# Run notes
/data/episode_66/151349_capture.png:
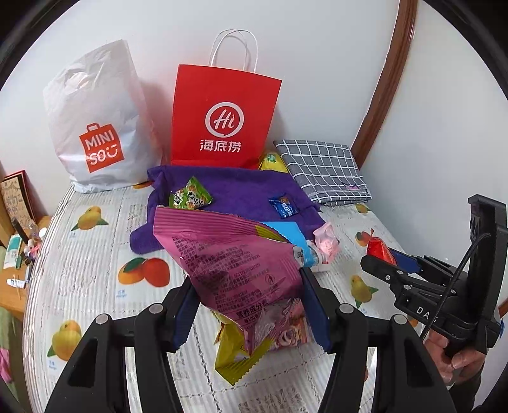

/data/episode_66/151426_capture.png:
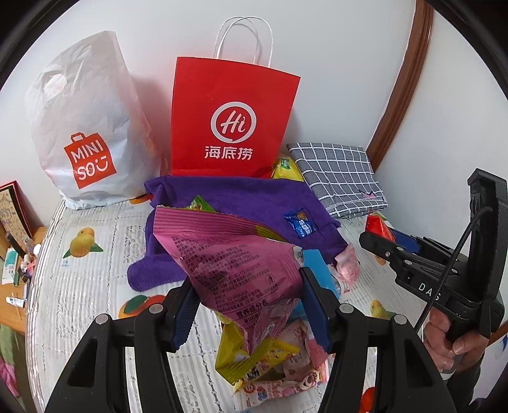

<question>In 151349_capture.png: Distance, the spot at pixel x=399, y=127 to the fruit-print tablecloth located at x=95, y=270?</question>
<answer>95.0 cm</answer>
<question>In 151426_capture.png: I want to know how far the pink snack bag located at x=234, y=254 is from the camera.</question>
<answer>9.8 cm</answer>
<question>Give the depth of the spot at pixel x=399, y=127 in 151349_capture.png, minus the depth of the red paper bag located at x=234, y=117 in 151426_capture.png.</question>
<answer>19.4 cm</answer>
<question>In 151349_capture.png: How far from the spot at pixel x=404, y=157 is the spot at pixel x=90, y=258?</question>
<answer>92.4 cm</answer>
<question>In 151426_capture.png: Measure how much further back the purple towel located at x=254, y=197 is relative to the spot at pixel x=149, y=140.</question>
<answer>11.4 cm</answer>
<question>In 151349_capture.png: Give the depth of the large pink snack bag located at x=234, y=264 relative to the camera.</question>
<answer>9.5 cm</answer>
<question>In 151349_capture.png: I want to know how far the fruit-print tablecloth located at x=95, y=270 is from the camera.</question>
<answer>22.7 cm</answer>
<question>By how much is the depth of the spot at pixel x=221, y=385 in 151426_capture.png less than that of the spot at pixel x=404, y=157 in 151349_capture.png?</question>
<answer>35.7 cm</answer>
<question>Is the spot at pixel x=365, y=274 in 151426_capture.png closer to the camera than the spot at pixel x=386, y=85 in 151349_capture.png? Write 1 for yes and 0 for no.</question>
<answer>1</answer>
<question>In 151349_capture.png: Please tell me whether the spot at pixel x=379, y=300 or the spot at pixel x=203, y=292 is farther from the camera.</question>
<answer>the spot at pixel x=379, y=300</answer>
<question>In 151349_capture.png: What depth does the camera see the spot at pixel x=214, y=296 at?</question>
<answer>9.0 cm</answer>
